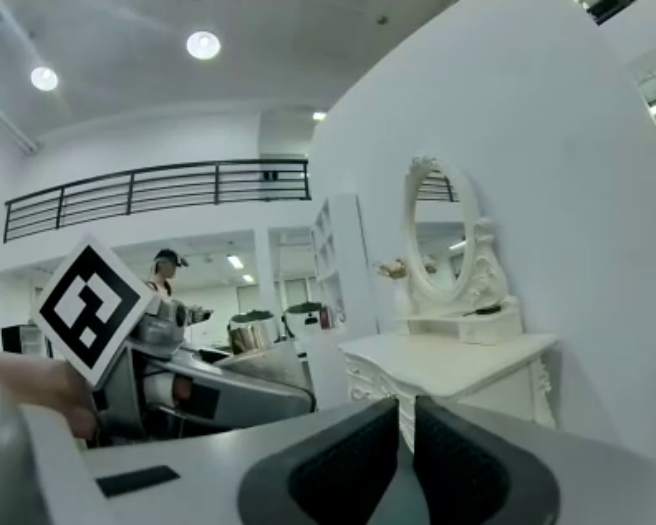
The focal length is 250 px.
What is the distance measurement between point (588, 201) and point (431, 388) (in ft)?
2.123

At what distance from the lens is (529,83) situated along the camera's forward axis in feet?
1.780

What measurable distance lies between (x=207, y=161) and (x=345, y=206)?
11.147 ft

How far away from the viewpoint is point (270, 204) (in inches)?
160.09

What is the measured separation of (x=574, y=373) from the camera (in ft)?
1.519

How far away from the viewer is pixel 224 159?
4548 mm

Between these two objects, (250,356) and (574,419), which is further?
(574,419)

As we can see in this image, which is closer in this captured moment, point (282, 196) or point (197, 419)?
point (197, 419)

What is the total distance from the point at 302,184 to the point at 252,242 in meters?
1.315

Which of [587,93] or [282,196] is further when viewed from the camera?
[282,196]

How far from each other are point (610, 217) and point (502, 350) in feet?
1.553

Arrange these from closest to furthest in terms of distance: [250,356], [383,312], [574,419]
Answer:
[250,356] < [574,419] < [383,312]

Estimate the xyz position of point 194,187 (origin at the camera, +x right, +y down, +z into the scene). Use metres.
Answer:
(-2.265, -1.224, 4.152)

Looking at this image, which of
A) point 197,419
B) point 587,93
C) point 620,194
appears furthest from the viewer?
point 587,93

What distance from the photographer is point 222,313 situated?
541.3cm

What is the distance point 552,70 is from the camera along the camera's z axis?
452mm

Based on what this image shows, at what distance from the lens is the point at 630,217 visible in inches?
12.36

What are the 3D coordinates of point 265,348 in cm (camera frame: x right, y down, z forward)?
(-4.9, 6.5, 19.1)

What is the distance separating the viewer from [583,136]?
0.407 metres

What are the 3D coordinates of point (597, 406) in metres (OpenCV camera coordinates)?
(0.727, 0.422, 0.375)

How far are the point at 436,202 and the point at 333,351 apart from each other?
4.625ft

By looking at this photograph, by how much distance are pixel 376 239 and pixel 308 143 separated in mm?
3969

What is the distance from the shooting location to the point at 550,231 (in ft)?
1.791
